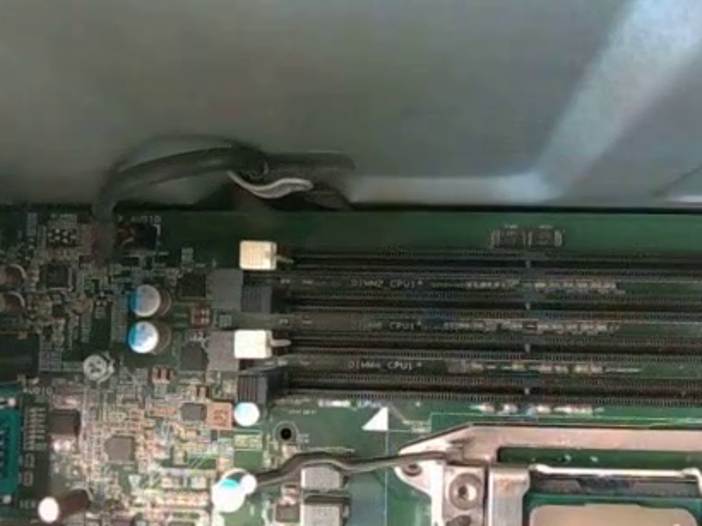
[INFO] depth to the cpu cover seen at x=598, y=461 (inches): 6.2
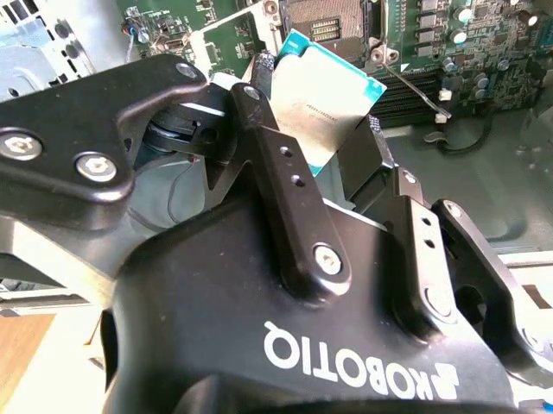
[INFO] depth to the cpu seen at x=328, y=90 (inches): 5.1
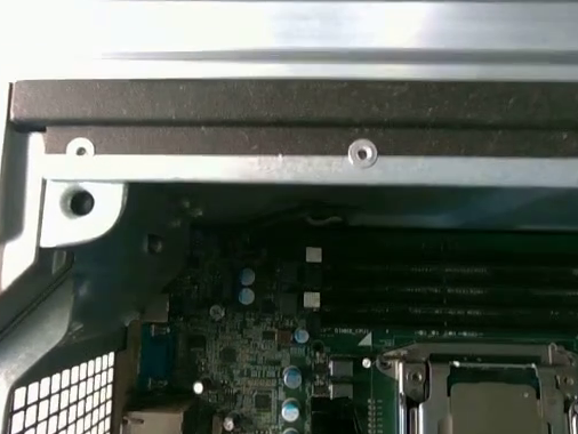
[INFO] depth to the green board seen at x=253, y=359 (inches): 8.6
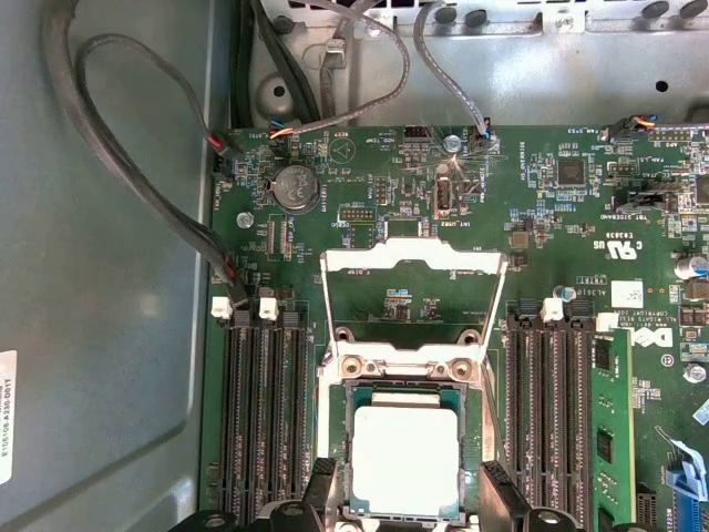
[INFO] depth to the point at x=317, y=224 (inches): 7.9
